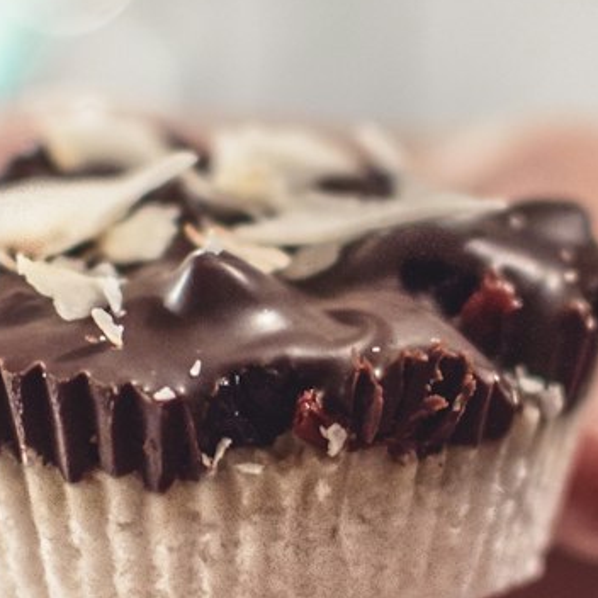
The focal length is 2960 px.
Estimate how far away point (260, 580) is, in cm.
26.0
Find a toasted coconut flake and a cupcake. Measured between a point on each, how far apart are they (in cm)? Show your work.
Toasted coconut flake: at (357, 218), depth ≈ 26.4 cm
Cupcake: at (213, 381), depth ≈ 24.4 cm
Difference across the image ≈ 2.1 cm
Depth difference = 26.4 - 24.4 = 2.0 cm
Straight-line distance = sqrt(difference across the image^2 + depth difference^2) = sqrt(2.1^2 + 2.0^2) = 2.9 cm
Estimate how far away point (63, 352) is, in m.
0.250
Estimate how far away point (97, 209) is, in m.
0.269
